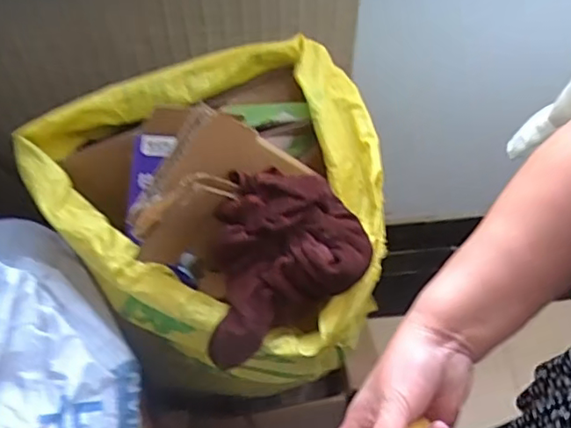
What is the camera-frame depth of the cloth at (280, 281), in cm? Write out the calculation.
Opposite edges: (233, 174), (233, 367)
Actual span parallel to the image plane ~ 18.4 cm
Span in pixels = 367 - 174 = 193 px
Focal length ~ 590 px
Distance = focal length * actual span / span in pixels = 590 * 18.4 / 193 = 56.2 cm
